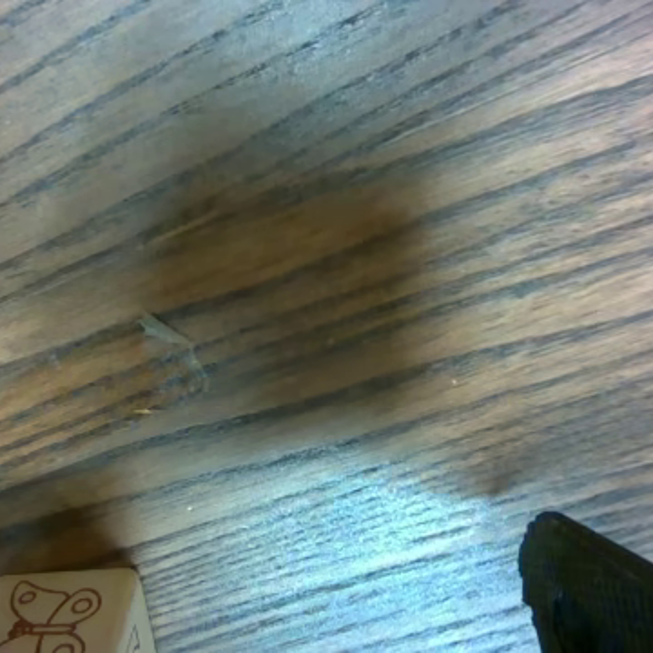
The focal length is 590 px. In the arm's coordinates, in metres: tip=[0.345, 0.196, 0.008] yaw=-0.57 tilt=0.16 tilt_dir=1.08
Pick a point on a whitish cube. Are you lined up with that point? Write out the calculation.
Whitish cube: at (58, 615)
Where the gripper would land: (242, 491)
Offset right in the picture: about -0.033 m
Offset up in the picture: about -0.020 m
Picture right, in the arm's axes = (cos(yaw), sin(yaw)) = (cos(-0.57), sin(-0.57)) = (0.842, -0.540)
Picture up, in the arm's axes = (-sin(yaw), cos(yaw)) = (0.540, 0.842)
Move = offset right * picture right + offset up * picture up = -0.033 * (0.842, -0.540) + (-0.020) * (0.540, 0.842) = (-0.039, 0.001) m
Target = tip + move = (0.345, 0.196) + (-0.039, 0.001) = (0.306, 0.197) m
Length of the move = sqrt((-0.039)^2 + 0.001^2) = 0.039 m
Lined up (within 0.02 m)? 0.039 >= 0.02, so no
